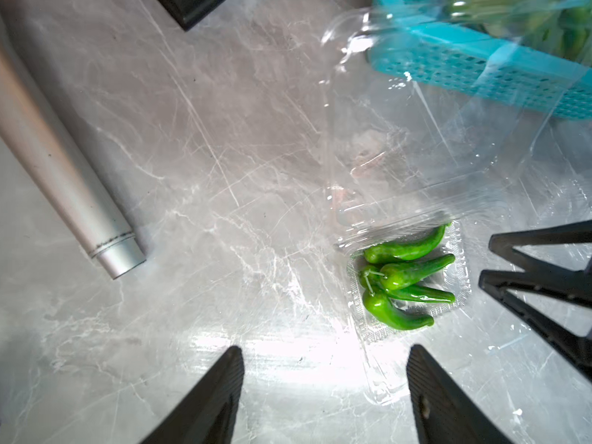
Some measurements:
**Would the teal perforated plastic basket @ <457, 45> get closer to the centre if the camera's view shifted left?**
no

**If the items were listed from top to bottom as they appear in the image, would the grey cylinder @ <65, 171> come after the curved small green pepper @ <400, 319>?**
no

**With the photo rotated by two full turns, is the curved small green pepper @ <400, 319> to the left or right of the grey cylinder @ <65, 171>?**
right

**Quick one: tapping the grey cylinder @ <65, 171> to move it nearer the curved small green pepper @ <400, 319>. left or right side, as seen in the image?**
left

